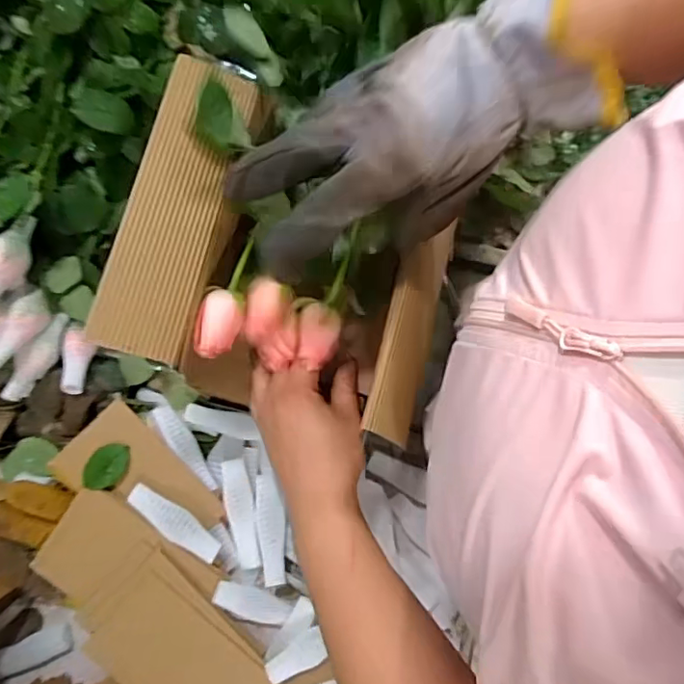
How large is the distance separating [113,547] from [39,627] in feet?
0.373

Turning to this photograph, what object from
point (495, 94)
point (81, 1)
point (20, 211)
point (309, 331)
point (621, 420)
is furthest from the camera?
point (81, 1)

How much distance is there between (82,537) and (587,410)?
43.3cm

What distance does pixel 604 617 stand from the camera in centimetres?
17.4

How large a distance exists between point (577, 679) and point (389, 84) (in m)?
0.279

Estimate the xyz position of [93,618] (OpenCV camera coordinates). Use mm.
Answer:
(-209, 233, 460)

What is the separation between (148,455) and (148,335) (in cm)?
19.3

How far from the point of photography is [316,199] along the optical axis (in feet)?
0.952

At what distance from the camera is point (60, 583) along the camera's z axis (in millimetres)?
460

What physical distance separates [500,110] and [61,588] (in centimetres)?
49.0

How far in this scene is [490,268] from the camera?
555 millimetres

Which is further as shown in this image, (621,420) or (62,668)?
(62,668)

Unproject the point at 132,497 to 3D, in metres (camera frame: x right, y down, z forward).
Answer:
(-0.180, 0.133, 0.468)

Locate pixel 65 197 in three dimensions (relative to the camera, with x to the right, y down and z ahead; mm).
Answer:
(-254, -132, 501)

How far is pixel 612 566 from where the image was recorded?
0.577 feet

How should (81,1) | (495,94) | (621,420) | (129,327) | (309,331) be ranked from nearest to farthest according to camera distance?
(621,420), (495,94), (129,327), (309,331), (81,1)

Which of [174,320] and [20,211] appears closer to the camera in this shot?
[174,320]

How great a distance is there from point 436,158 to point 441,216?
49 mm

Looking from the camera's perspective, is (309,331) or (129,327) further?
(309,331)

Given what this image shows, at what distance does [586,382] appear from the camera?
0.202 meters

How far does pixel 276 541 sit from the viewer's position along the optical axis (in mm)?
487

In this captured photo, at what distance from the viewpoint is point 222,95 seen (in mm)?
346

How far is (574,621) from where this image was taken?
0.598 ft
